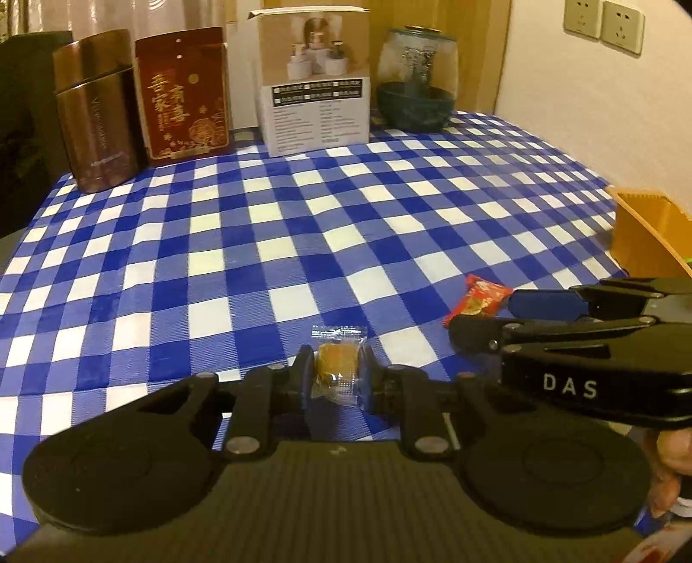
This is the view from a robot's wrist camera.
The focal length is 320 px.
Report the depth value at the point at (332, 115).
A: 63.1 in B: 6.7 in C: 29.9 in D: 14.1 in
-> D
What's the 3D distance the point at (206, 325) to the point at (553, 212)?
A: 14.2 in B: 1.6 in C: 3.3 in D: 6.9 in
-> A
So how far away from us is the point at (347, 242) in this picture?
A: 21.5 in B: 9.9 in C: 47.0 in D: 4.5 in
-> B
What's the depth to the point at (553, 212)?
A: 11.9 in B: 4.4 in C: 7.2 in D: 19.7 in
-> A
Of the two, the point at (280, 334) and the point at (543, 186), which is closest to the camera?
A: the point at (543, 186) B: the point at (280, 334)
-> B
